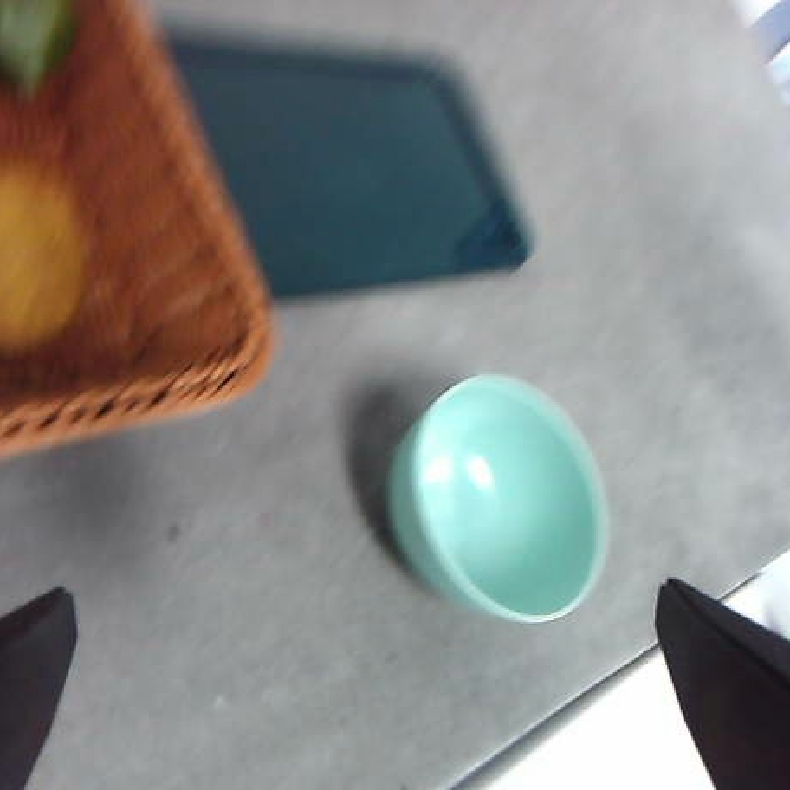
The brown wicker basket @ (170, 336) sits 0.240m from the gripper's fingertips.
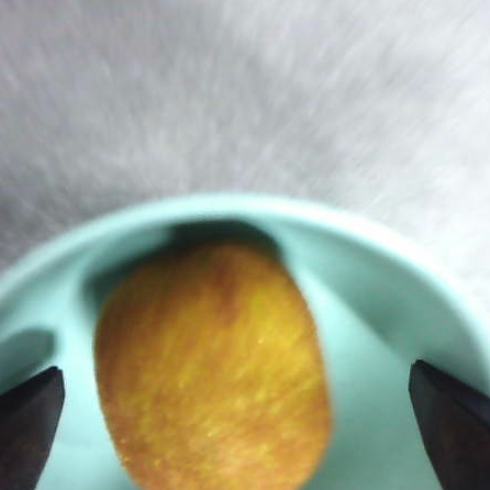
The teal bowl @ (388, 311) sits 0.056m from the gripper's fingertips.
